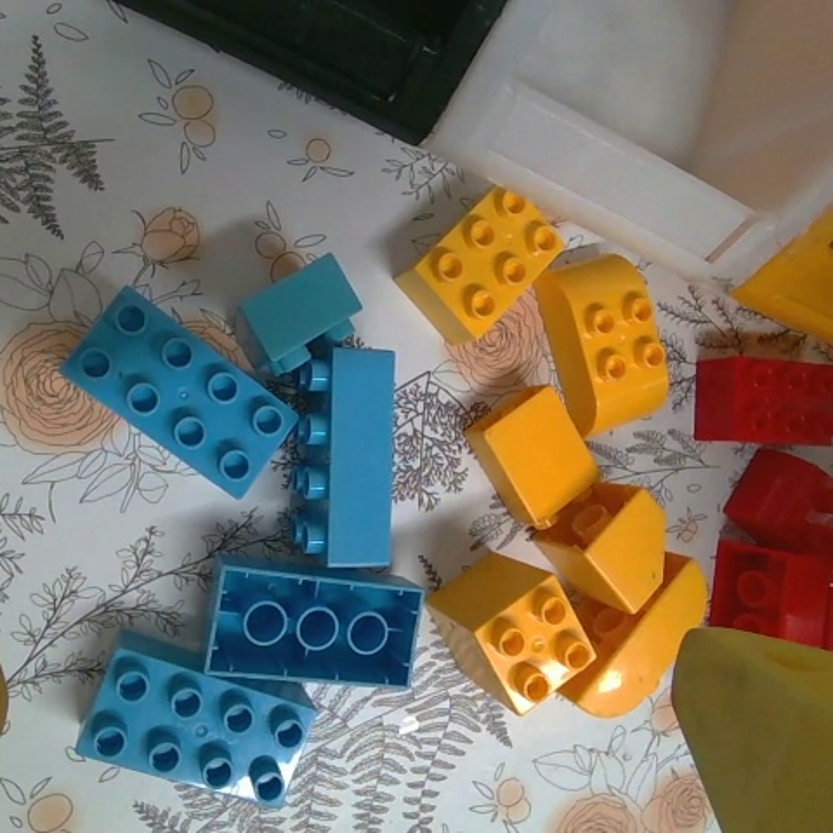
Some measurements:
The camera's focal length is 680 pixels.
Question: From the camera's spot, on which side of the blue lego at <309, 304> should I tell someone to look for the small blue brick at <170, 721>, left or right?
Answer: Left

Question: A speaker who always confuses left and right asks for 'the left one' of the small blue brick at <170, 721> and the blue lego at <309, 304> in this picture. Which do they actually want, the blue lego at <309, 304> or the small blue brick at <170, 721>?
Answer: The blue lego

